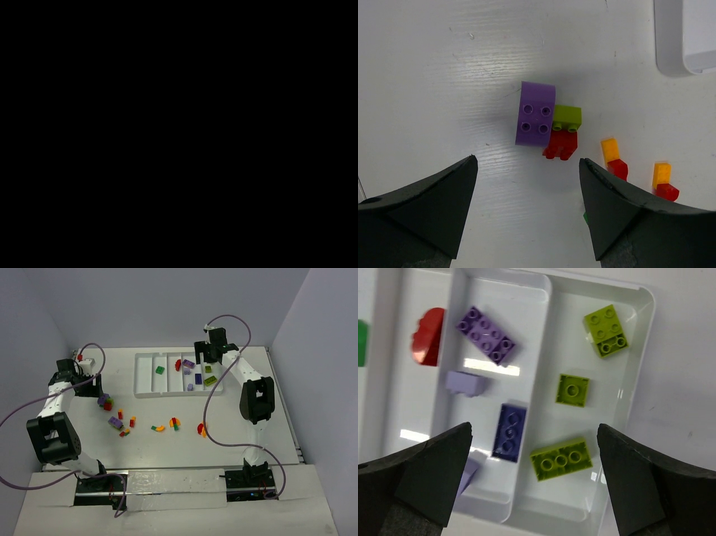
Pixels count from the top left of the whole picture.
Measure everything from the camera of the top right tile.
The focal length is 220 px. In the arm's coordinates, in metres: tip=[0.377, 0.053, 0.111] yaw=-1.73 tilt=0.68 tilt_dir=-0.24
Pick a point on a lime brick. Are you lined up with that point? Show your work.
Lime brick: at (566, 117)
Where the gripper would land, going straight down: (526, 141)
Gap right in the image ≈ 0.041 m
Gap up in the image ≈ 0.022 m
Image right, in the arm's axes = (cos(yaw), sin(yaw)) = (cos(-1.73), sin(-1.73)) = (-0.159, -0.987)
Image up, in the arm's axes = (-sin(yaw), cos(yaw)) = (0.987, -0.159)
Move = gap right · image right + gap up · image up = 0.041 · (-0.159, -0.987) + 0.022 · (0.987, -0.159) = (0.015, -0.044) m
Goal = tip + move = (0.377, 0.053) + (0.015, -0.044) = (0.392, 0.009) m
Distance to move = √(0.015² + (-0.044)²) = 0.046 m
Lined up (within 0.02 m)? 0.046 ≥ 0.02, so no
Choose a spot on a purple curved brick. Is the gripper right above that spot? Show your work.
Purple curved brick: at (536, 114)
Where the gripper would land, going straight down: (526, 141)
Gap right in the image ≈ 0.009 m
Gap up in the image ≈ 0.026 m
Image right, in the arm's axes = (cos(yaw), sin(yaw)) = (cos(-1.73), sin(-1.73)) = (-0.159, -0.987)
Image up, in the arm's axes = (-sin(yaw), cos(yaw)) = (0.987, -0.159)
Move = gap right · image right + gap up · image up = 0.009 · (-0.159, -0.987) + 0.026 · (0.987, -0.159) = (0.024, -0.013) m
Goal = tip + move = (0.377, 0.053) + (0.024, -0.013) = (0.401, 0.040) m
Distance to move = √(0.024² + (-0.013)²) = 0.027 m
Lined up (within 0.02 m)? 0.027 ≥ 0.02, so no
